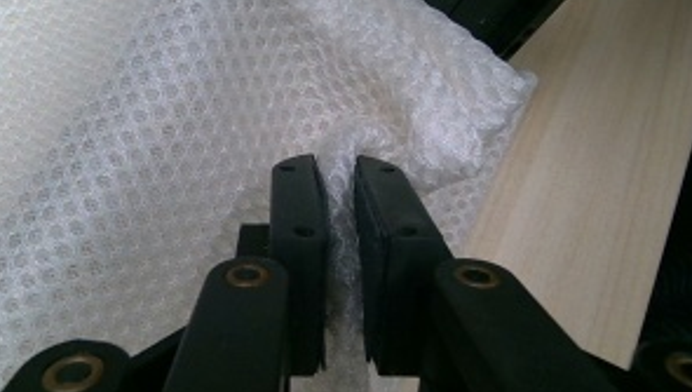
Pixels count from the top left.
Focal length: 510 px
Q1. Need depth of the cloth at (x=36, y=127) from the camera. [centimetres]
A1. 11.7 centimetres.

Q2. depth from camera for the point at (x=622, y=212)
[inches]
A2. 6.1 inches.

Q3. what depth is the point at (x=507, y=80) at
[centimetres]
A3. 10.5 centimetres.

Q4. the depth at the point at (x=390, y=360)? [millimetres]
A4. 84 millimetres.

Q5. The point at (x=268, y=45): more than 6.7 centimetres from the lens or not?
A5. Yes.

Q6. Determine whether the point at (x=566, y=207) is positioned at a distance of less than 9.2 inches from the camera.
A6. Yes.

